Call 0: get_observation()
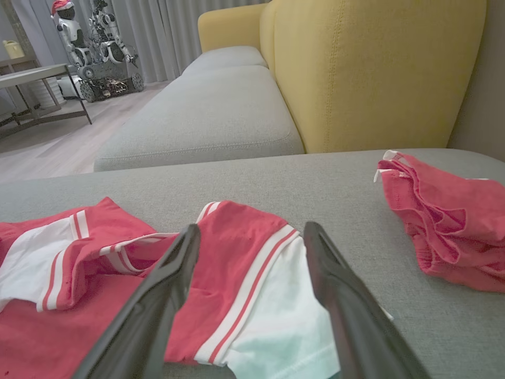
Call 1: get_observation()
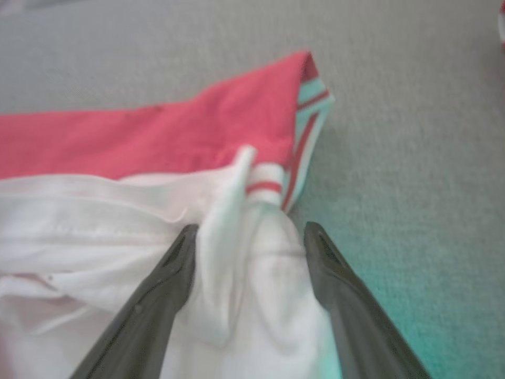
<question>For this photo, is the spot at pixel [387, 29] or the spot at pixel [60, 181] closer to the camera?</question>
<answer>The spot at pixel [60, 181]</answer>
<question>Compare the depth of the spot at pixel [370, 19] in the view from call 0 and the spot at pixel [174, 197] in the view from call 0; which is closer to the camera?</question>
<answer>The spot at pixel [174, 197] in the view from call 0</answer>
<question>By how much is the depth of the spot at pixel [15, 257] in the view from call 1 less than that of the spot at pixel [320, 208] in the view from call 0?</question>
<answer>22.3cm</answer>
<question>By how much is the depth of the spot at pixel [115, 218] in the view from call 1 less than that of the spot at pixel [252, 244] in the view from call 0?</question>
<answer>14.2cm</answer>
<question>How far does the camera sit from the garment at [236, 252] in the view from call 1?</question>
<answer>Approx. 9.2cm</answer>
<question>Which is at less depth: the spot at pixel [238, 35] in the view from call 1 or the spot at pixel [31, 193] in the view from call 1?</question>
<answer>The spot at pixel [31, 193] in the view from call 1</answer>
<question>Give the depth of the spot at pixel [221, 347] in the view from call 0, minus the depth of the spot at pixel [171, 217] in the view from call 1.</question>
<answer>7.3cm</answer>
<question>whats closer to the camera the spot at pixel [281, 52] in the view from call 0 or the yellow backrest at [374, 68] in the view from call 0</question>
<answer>The yellow backrest at [374, 68] in the view from call 0</answer>
